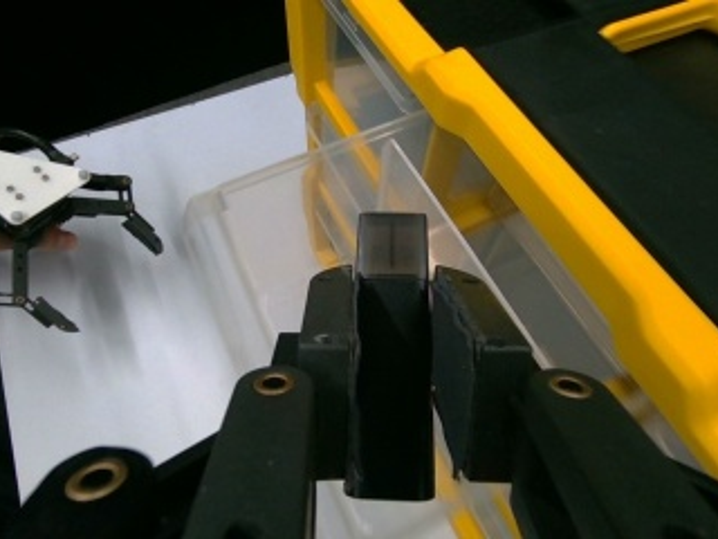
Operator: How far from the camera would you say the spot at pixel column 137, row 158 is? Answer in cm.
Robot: approx. 54.3 centimeters
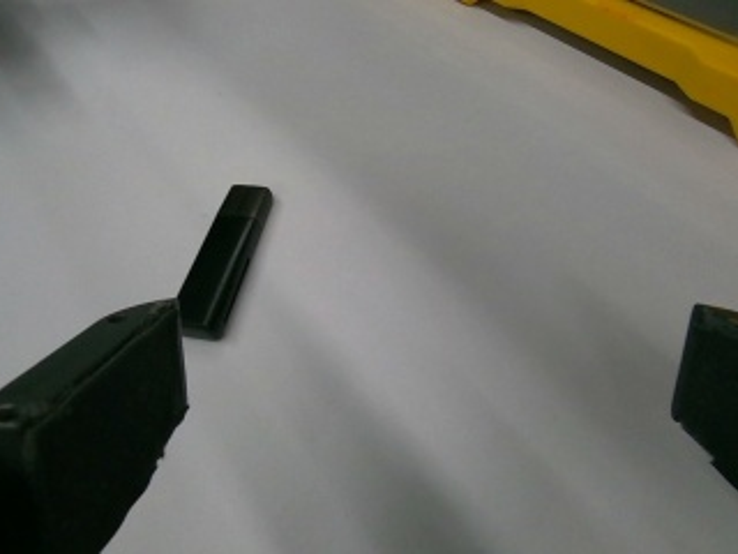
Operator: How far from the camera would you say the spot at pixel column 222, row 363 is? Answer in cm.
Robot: approx. 15.9 centimeters
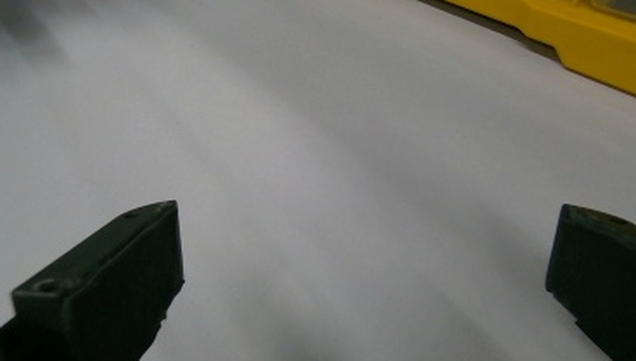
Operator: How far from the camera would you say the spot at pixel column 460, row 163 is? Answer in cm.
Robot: approx. 15.6 centimeters
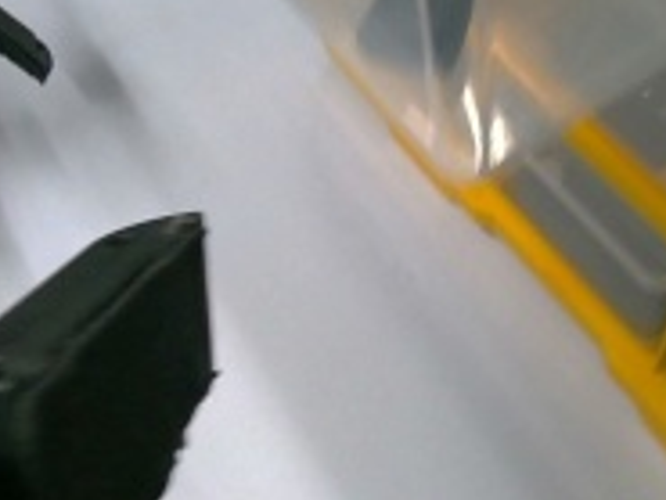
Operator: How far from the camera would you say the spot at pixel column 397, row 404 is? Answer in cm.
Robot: approx. 33.5 centimeters
